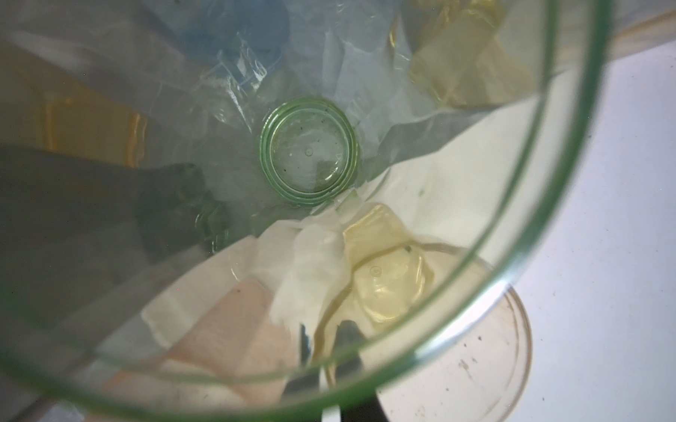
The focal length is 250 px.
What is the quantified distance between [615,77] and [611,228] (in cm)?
9.0

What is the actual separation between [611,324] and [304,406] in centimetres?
22.8

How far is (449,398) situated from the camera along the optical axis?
0.601 ft

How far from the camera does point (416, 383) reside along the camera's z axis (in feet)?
0.591

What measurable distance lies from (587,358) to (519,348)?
48 mm

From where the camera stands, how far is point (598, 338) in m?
0.180

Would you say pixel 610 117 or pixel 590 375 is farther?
pixel 590 375

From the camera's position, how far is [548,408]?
18.5 cm

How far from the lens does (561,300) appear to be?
0.578 feet

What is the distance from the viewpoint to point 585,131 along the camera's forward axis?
16.6 centimetres

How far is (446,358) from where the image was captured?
176 mm

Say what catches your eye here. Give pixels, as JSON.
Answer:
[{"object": "tall green translucent glass", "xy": [308, 164]}]

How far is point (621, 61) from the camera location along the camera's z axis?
0.513ft

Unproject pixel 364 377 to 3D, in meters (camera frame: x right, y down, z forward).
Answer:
(0.008, 0.046, 0.077)

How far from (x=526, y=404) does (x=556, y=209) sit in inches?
5.08

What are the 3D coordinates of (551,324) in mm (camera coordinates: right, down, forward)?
(145, 72, 178)
